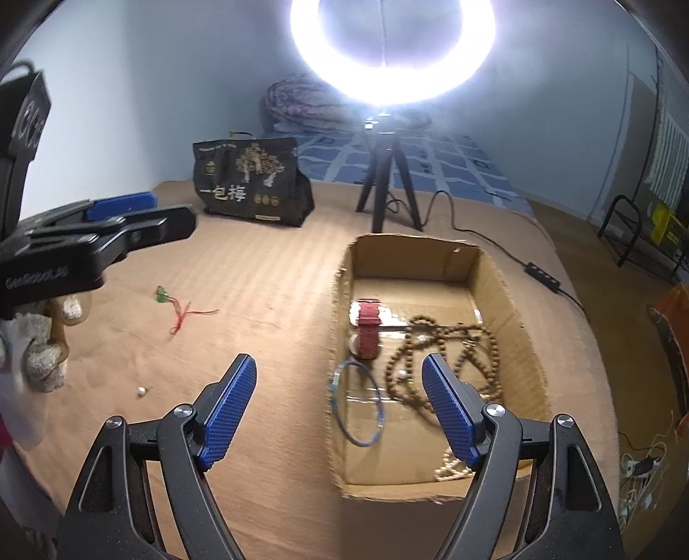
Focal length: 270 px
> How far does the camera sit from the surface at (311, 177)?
About 60.9 cm from the camera.
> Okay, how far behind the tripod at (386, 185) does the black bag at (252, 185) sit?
Around 6.6 cm deeper.
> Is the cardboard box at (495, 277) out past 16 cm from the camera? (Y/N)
Y.
